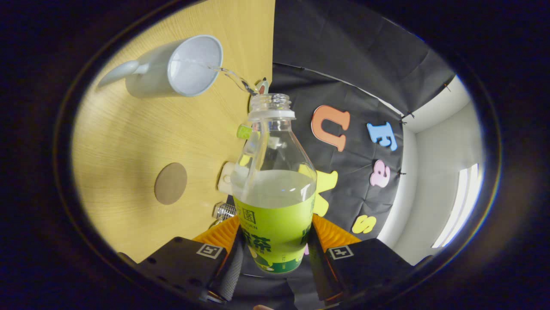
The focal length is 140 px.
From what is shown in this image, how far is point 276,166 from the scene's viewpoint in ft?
0.292

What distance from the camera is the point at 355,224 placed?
0.800 meters

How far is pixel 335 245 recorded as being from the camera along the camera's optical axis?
0.077m

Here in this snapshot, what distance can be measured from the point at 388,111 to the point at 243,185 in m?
1.465

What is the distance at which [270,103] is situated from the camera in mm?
93

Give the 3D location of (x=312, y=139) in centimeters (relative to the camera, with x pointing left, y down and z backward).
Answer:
(-20.4, -12.9, -81.7)

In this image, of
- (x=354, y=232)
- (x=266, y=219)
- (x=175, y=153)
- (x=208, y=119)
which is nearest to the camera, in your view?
(x=266, y=219)

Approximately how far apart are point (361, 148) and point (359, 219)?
23.97 inches

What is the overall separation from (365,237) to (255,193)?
50.48 inches

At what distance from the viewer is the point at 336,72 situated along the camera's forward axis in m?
0.788

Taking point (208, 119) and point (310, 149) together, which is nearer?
point (208, 119)

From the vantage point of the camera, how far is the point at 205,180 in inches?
17.36

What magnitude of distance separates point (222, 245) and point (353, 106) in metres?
1.131

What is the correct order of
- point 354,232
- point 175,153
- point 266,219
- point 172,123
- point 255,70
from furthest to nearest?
point 354,232 → point 255,70 → point 175,153 → point 172,123 → point 266,219

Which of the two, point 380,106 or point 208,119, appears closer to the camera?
point 208,119

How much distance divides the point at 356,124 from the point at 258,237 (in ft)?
3.393

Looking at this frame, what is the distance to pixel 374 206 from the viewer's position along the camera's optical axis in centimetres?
83.2

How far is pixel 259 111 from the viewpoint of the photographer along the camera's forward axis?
9.2 centimetres

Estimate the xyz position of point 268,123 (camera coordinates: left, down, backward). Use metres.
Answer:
(0.007, -0.028, -0.094)

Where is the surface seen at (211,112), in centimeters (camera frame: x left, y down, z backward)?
(20.6, -15.9, -36.4)

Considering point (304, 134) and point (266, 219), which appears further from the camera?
point (304, 134)

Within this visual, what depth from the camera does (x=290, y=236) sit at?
90 mm
